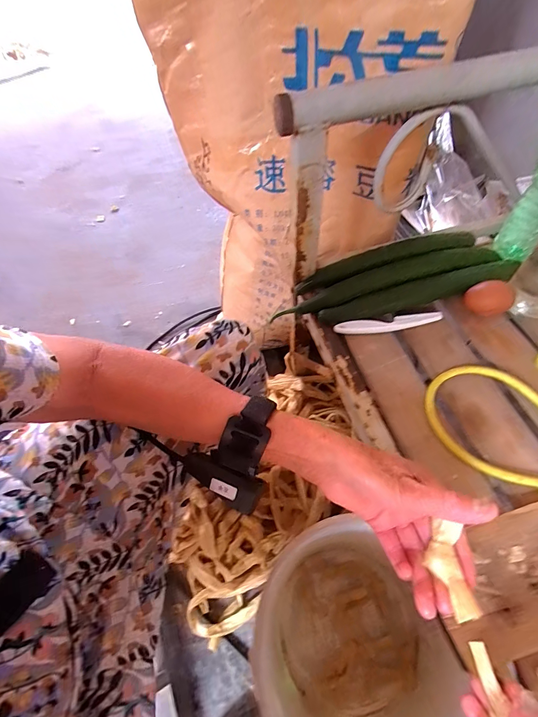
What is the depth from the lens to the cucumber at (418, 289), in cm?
44.4
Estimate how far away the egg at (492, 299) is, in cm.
42.5
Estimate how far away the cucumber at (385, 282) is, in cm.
45.4
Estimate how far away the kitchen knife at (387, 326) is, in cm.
43.3
